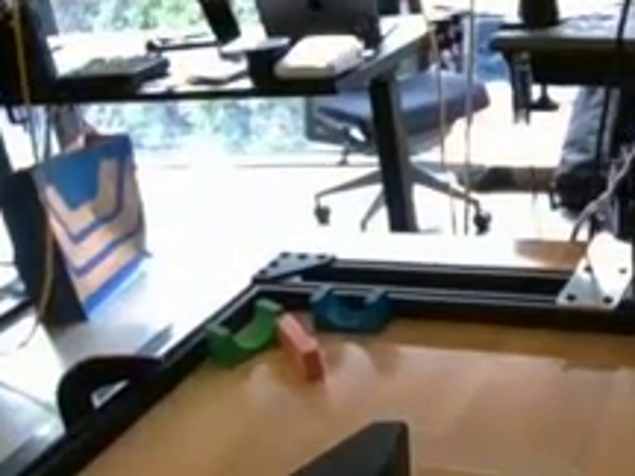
So how far away from us is the point at [1, 201] in this picture?
Answer: About 3.20 m.
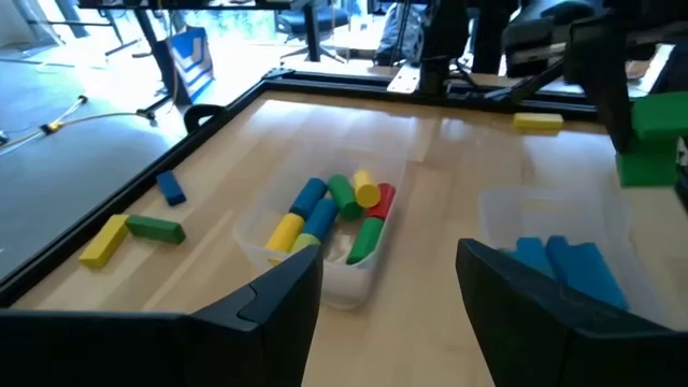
So how far away from us is the point at [355, 49] in this picture?
Answer: About 3.15 m.
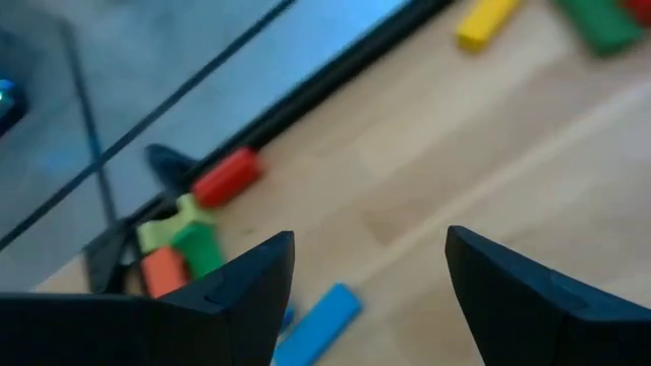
So how far away from us is the point at [594, 234] in this picture?
Answer: About 0.21 m.
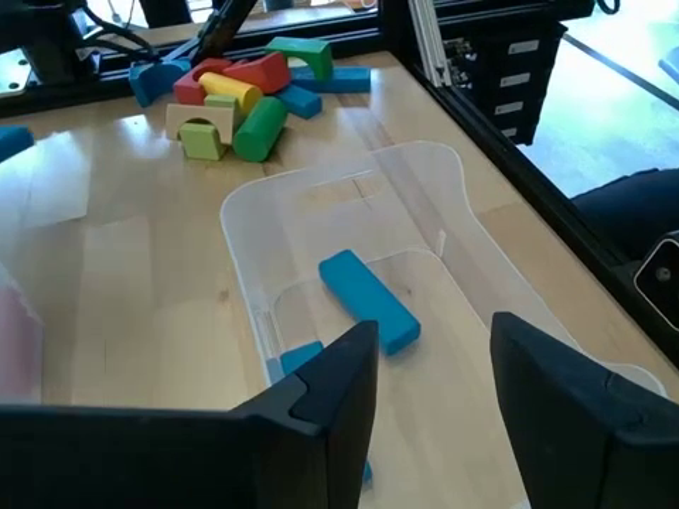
So how far away from us is the point at [449, 205] in this picture?
Answer: About 0.34 m.
